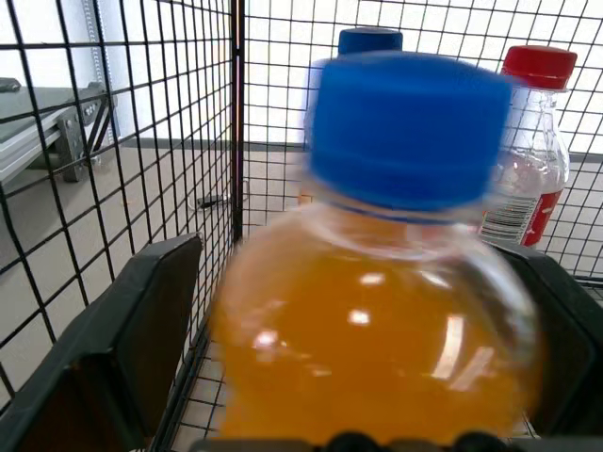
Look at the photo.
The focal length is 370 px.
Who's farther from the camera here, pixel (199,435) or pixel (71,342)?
pixel (199,435)

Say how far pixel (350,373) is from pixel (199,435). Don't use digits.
fourteen centimetres

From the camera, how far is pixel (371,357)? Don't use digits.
six centimetres

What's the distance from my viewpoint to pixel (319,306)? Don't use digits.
seven centimetres

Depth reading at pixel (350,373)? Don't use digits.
six centimetres

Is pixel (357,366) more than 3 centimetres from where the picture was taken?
yes

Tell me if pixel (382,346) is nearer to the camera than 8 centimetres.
yes

